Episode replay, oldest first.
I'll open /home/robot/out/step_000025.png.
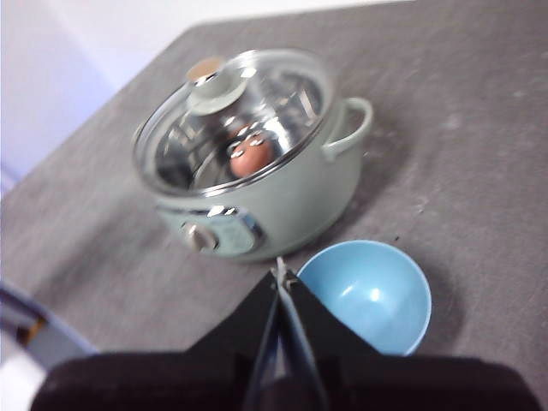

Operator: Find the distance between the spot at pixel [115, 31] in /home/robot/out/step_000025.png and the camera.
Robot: 116.4 cm
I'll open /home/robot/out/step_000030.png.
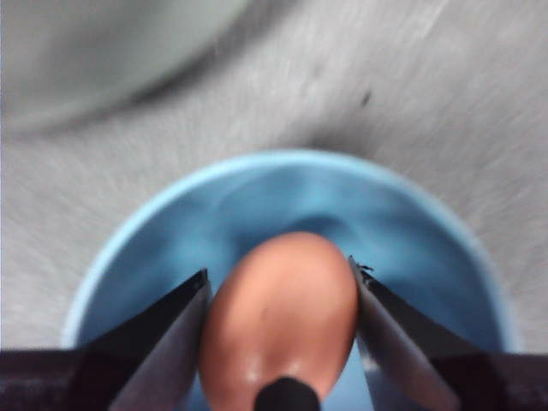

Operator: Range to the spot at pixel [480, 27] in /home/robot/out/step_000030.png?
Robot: 17.6 cm
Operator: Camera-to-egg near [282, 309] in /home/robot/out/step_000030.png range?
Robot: 9.8 cm
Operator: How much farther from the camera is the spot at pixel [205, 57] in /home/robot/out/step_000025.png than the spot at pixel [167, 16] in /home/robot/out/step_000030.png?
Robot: 74.7 cm
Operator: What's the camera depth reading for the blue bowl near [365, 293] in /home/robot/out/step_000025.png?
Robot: 37.3 cm
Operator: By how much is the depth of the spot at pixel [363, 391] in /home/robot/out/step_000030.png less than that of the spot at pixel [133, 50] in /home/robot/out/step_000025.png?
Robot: 105.0 cm
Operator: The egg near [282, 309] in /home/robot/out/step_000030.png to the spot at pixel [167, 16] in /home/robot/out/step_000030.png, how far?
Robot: 10.4 cm
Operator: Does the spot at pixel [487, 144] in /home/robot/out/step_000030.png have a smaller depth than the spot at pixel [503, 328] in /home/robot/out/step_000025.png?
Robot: Yes
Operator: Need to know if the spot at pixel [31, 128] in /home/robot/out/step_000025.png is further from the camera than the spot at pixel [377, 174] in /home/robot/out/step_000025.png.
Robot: Yes
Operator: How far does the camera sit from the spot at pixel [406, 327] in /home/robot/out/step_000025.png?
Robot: 33.3 cm
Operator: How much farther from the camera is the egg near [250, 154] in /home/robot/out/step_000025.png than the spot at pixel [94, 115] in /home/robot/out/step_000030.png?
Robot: 29.7 cm
